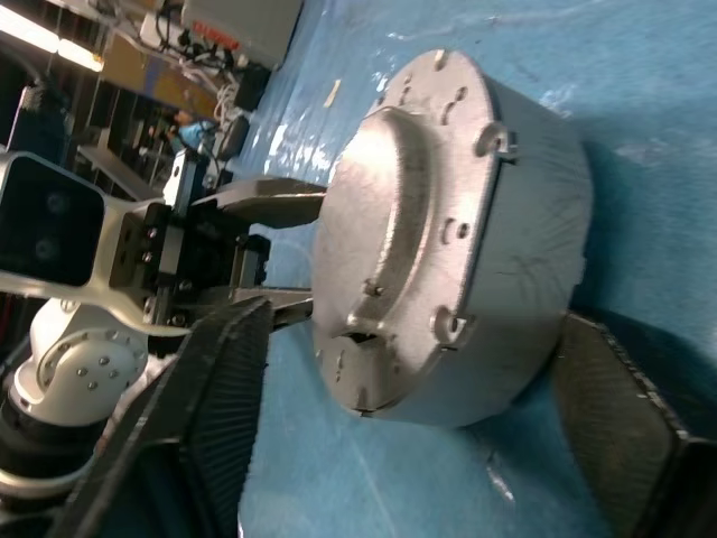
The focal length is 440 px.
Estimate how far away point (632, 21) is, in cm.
10.9
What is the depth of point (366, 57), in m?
0.316
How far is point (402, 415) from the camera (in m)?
0.097
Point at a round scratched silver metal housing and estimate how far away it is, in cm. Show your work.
Pixel: (454, 221)
Opposite edges: (383, 417), (509, 90)
Apparent size = √((509 - 383)² + (417 - 90)²) = 350 px
Physical size ≈ 7.3 cm
Depth = focal length × physical size / apparent size = 440 × 7.3 / 350 = 9.2 cm
